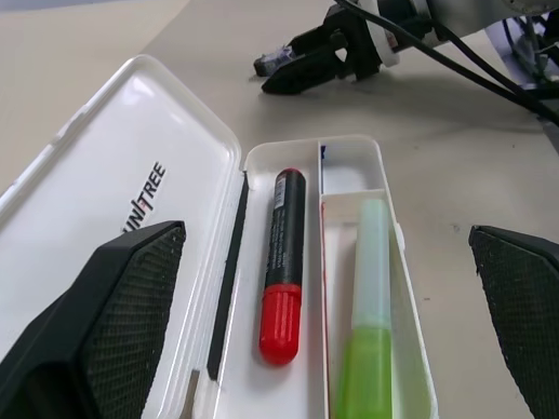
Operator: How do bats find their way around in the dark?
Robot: Many bats use echolocation, making sounds and listening for the echoes.
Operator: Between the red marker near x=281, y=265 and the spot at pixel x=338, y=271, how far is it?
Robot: About 32 mm.
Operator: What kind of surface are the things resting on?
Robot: They are on a plain, light greyish-beige tabletop.
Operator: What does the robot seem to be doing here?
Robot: Packing or unpacking a pen case
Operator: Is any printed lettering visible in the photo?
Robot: Yes, it reads UNITREE
